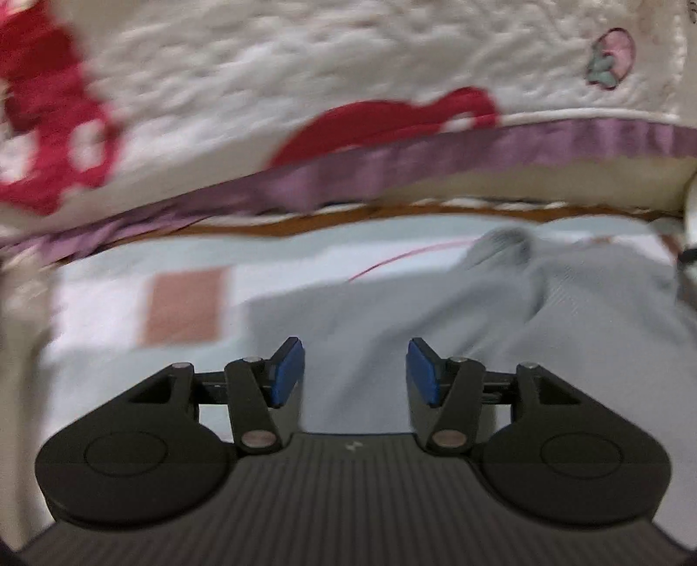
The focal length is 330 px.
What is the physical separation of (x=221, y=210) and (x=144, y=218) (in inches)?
3.10

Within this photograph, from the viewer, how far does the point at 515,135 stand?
0.24 m

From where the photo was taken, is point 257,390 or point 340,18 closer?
point 257,390

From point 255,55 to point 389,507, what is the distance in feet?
0.76

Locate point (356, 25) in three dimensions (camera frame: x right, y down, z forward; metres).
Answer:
(0.002, -0.156, 0.165)

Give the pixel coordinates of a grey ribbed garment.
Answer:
(501,314)

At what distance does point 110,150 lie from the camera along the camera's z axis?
0.639ft

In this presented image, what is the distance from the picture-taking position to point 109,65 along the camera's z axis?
0.15m

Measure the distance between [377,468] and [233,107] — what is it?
0.23 meters

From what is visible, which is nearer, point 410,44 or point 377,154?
point 410,44

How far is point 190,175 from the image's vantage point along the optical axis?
228mm

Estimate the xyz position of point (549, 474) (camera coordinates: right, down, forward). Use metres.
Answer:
(0.036, 0.037, 0.042)

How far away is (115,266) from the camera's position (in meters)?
0.23

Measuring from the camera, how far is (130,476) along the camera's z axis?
39 millimetres

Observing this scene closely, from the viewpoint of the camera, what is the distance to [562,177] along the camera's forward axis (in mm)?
281

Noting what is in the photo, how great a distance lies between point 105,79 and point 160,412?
0.24 meters

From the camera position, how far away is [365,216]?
0.911ft

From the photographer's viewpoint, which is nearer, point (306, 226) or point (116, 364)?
point (116, 364)
